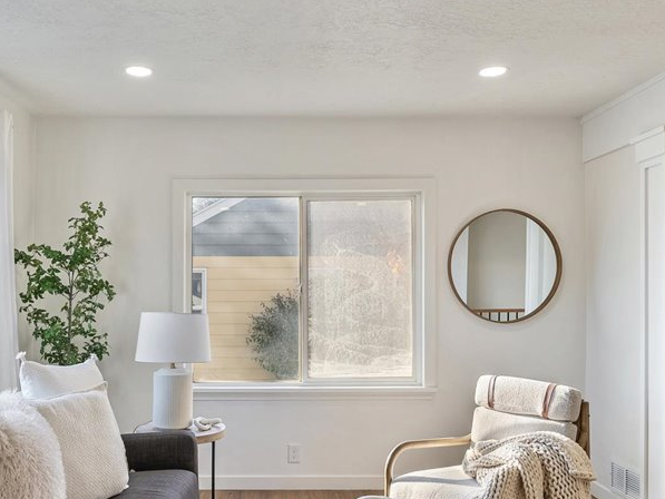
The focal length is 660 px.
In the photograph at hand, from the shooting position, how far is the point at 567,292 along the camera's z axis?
15.3ft

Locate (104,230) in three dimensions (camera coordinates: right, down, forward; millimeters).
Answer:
(-1572, -131, 4385)

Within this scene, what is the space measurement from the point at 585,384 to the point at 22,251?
391 cm

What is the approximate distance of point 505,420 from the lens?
3.62 m

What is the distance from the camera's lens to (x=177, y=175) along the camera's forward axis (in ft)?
14.6

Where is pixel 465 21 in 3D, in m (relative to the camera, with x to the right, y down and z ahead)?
(0.56, -0.98, 3.00)

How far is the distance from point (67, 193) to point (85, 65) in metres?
1.27

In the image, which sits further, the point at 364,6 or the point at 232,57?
the point at 232,57

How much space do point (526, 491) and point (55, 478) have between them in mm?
1900

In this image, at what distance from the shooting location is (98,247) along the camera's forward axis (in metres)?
4.04

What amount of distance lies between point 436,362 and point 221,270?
1618 millimetres

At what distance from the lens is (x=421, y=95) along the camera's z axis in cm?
409

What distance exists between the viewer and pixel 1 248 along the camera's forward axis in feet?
11.6

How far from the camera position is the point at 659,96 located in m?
3.87

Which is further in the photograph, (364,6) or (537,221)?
(537,221)

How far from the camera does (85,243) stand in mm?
3952

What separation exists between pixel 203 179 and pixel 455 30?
2.05 m

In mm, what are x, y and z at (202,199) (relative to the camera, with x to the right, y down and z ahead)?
(-926, -343, 4577)

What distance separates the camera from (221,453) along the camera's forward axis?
171 inches

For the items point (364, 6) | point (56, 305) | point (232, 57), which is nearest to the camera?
point (364, 6)

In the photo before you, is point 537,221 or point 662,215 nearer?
point 662,215

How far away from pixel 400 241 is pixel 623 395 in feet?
5.59

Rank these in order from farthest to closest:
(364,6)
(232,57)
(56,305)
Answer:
(56,305) > (232,57) > (364,6)
